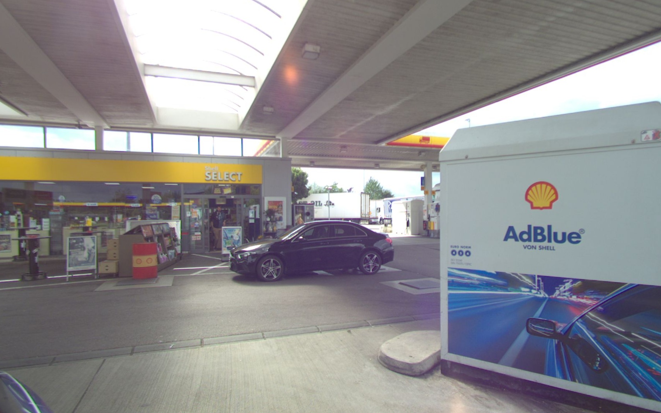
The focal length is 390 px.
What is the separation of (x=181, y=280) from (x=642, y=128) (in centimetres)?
971

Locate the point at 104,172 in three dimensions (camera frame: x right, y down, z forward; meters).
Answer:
(-8.55, -1.26, 15.00)

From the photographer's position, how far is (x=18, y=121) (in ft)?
47.6

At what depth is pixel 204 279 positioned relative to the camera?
10164 mm

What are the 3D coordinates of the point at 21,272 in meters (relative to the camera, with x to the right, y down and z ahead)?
(-9.36, 1.94, 12.01)

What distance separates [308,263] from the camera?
32.3 ft

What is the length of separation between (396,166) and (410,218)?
412 centimetres

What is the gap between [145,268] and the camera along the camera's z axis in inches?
392

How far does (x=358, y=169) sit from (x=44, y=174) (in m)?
19.9

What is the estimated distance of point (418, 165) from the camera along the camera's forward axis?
28440 mm

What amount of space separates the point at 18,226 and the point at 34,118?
152 inches

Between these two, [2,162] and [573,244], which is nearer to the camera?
[573,244]

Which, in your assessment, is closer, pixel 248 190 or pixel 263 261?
pixel 263 261

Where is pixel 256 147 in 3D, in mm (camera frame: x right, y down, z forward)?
(-4355, -3385, 23044)

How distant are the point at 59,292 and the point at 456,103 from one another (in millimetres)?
9111

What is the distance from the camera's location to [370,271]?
34.6 feet

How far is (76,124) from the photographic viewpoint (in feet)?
48.6

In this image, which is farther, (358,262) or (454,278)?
(358,262)

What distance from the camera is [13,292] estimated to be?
8890mm

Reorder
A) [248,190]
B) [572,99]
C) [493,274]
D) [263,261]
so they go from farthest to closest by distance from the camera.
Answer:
[248,190]
[493,274]
[263,261]
[572,99]

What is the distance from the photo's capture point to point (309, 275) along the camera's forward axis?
34.4 feet

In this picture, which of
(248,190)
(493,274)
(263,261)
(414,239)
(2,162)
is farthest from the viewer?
(414,239)

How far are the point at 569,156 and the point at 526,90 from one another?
63cm
